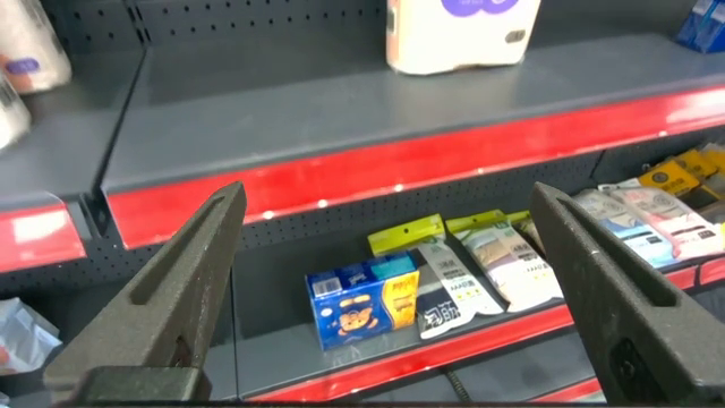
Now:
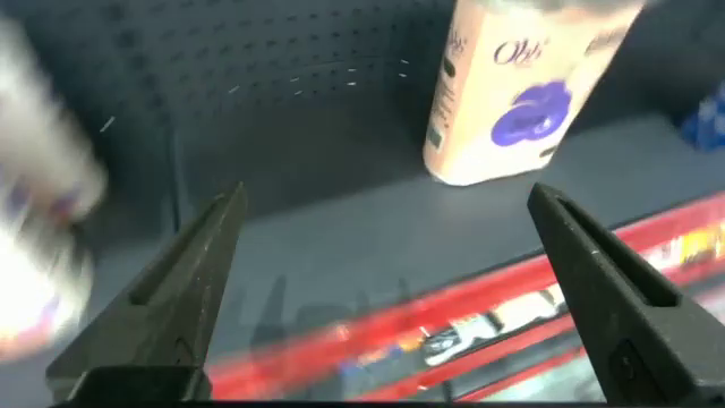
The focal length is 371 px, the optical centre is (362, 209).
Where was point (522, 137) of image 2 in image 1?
[479, 7]
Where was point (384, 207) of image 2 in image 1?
[336, 87]
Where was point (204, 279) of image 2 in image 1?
on the gripper
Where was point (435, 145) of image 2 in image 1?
[391, 29]
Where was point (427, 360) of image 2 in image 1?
[422, 334]
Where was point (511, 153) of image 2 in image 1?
[472, 28]
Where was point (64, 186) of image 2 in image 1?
[20, 52]
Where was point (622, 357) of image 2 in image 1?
on the gripper
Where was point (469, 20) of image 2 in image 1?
out of view
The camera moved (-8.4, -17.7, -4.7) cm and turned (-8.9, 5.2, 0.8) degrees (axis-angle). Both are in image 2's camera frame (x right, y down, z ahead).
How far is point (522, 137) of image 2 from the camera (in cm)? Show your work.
Match in image 1: (479, 7)
Lens distortion: small
Corrected for the turn = (479, 7) rotated by (8.9, -5.2, -0.8) degrees = (450, -70)
Disparity in y = -70 - 137 = -207 px
Pixels from centre = -70 - 209 = -279 px
Depth = (focal length * move down - pixels from centre * move ahead) / disparity = (371 * (-17.7) - (-279) * (-4.7)) / (-207) = (-6566.7 - 1311.3) / (-207) = -7878 / (-207) = 38.1 cm
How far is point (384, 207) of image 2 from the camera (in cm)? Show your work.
Match in image 1: (336, 87)
Lens distortion: small
Corrected for the turn = (336, 87) rotated by (8.9, -5.2, -0.8) degrees = (297, 18)
Disparity in y = 18 - 207 = -189 px
Pixels from centre = 18 - 209 = -191 px
Depth = (focal length * move down - pixels from centre * move ahead) / disparity = (371 * (-17.7) - (-191) * (-4.7)) / (-189) = (-6566.7 - 897.7) / (-189) = -7464.4 / (-189) = 39.5 cm
